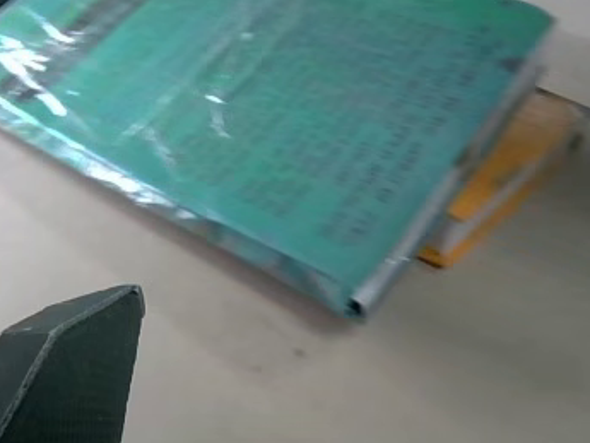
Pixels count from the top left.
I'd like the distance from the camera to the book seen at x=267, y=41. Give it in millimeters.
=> 275
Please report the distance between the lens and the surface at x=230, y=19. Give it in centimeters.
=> 28.7
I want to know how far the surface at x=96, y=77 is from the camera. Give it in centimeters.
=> 28.0
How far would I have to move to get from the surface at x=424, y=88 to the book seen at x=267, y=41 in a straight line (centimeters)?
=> 6.7
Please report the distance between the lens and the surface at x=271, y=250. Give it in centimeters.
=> 21.9
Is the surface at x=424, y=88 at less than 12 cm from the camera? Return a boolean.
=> false
